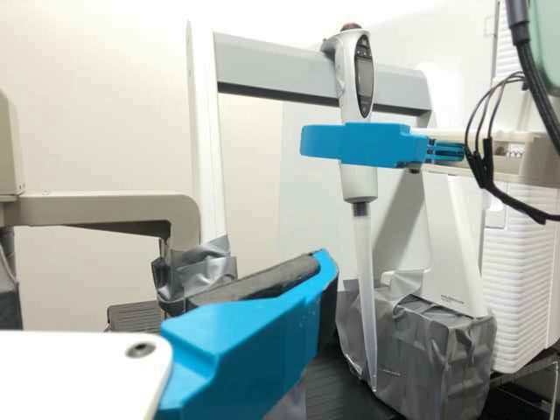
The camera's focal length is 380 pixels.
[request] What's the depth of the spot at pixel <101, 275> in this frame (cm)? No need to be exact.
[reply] 89 cm
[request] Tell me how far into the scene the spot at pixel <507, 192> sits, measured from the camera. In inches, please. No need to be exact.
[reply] 17 in
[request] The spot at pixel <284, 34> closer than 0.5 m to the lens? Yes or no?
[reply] no
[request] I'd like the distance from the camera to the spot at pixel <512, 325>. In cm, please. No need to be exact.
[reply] 42 cm
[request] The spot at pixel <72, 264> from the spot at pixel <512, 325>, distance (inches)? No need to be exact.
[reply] 33 in
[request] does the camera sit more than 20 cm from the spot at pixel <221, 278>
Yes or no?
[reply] yes
